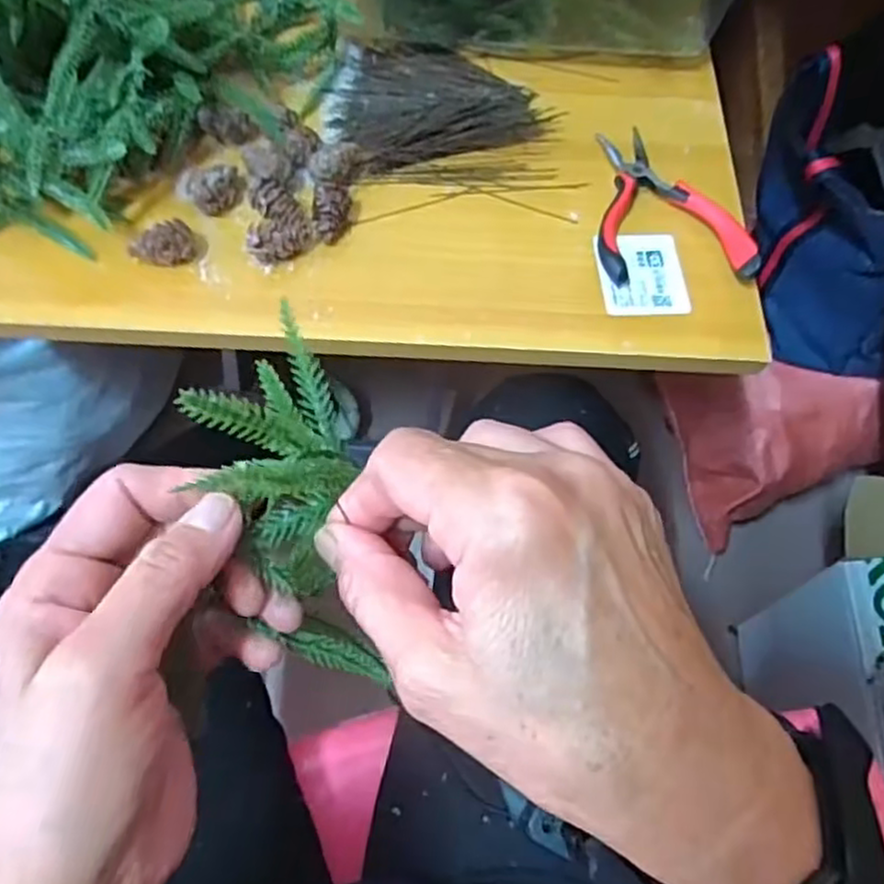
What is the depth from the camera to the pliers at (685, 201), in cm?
44.8
